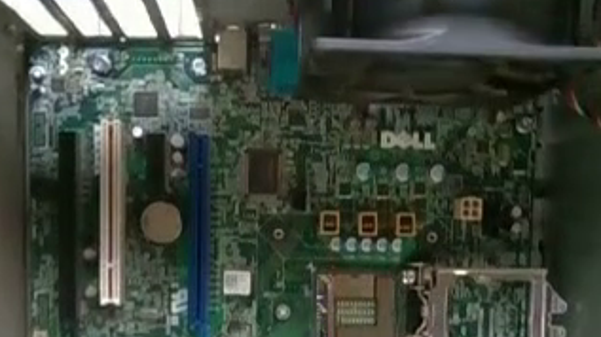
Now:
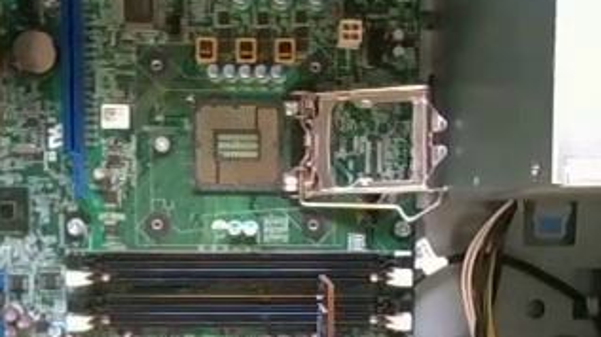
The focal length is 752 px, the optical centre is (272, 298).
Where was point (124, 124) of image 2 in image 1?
[245, 290]
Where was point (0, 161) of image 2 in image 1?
[124, 325]
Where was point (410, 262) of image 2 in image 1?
out of view
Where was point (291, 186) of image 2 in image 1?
out of view
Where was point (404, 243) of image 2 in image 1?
out of view
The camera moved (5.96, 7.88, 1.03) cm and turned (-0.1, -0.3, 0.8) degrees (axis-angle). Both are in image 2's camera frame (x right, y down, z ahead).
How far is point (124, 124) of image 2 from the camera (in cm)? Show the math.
Match in image 1: (245, 290)
Lens distortion: small
Corrected for the turn = (245, 290) rotated by (0.1, 0.3, -0.8) degrees = (249, 289)
Disparity in y = 289 - 124 = 165 px
Pixels from centre = 289 - 298 = -9 px
Depth = (focal length * move down - pixels from centre * move ahead) / disparity = (752 * 7.88 - (-9) * 1.03) / 165 = (5925.76 - (-9.27)) / 165 = 5935.03 / 165 = 36.0 cm
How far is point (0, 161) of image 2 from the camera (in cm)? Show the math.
Match in image 1: (124, 325)
Lens distortion: small
Corrected for the turn = (124, 325) rotated by (0.1, 0.3, -0.8) degrees = (128, 326)
Disparity in y = 326 - 161 = 165 px
Pixels from centre = 326 - 298 = 28 px
Depth = (focal length * move down - pixels from centre * move ahead) / disparity = (752 * 7.88 - 28 * 1.03) / 165 = (5925.76 - 28.84) / 165 = 5896.92 / 165 = 35.7 cm
